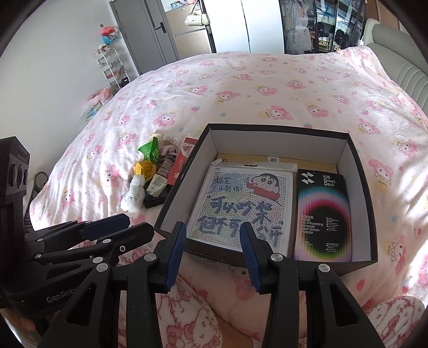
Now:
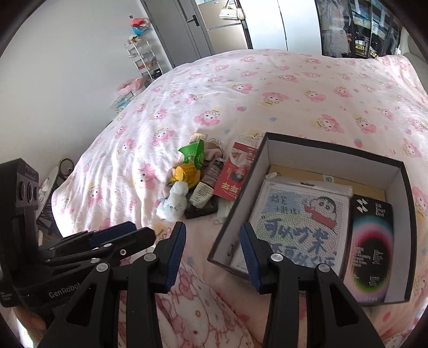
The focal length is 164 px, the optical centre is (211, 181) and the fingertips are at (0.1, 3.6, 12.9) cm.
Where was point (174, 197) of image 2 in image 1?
[133, 189]
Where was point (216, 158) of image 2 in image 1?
[170, 153]
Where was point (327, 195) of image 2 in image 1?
[269, 172]
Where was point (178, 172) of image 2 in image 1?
[137, 168]
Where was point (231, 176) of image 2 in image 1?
[182, 167]
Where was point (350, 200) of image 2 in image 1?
[295, 174]
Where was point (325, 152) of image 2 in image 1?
[267, 135]
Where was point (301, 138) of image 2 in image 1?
[242, 124]
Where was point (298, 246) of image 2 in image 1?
[242, 219]
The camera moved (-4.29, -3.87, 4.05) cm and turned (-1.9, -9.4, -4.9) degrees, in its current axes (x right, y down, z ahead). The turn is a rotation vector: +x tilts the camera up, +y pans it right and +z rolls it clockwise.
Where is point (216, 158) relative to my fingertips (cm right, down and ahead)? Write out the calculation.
Same point in image 1: (170, 153)
Lens distortion: too large to triangulate
Depth ≈ 37.0 cm
Right of the camera = (x - centre x) * depth / focal length = (216 - 211) * 37.0 / 164 = 1.1 cm
Down from the camera = (y - centre y) * depth / focal length = (158 - 181) * 37.0 / 164 = -5.2 cm
From the fingertips = (right, down, depth) - fingertips = (1.1, -5.2, 37.0) - (0.1, 3.6, 12.9) = (1.0, -8.8, 24.1) cm
Would the fingertips close on that exact spot? no
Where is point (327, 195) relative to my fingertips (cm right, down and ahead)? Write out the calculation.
Same point in image 1: (269, 172)
Lens distortion: too large to triangulate
Depth ≈ 23.0 cm
Right of the camera ≈ 19.9 cm
Down from the camera ≈ 2.4 cm
From the fingertips = (right, down, depth) - fingertips = (19.9, 2.4, 23.0) - (0.1, 3.6, 12.9) = (19.8, -1.2, 10.1) cm
Would the fingertips close on that exact spot? no
